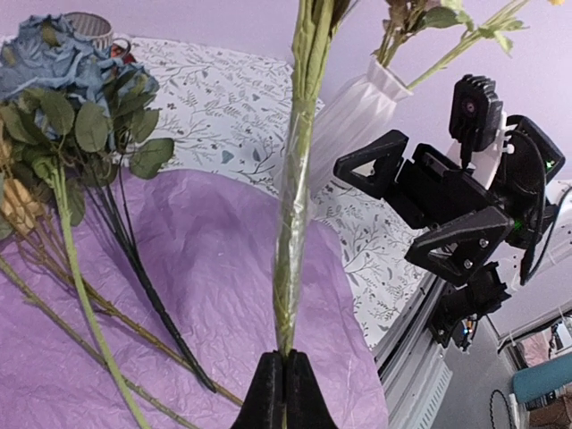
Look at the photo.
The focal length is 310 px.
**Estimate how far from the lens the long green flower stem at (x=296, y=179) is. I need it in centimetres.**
8.8 centimetres

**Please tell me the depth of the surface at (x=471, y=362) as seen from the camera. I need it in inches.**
20.2 inches

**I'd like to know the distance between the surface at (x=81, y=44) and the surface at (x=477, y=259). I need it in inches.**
17.1 inches

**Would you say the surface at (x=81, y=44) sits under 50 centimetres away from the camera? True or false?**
true

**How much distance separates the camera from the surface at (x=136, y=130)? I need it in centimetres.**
32.1 centimetres

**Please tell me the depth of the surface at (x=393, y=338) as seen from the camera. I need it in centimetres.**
42.9 centimetres

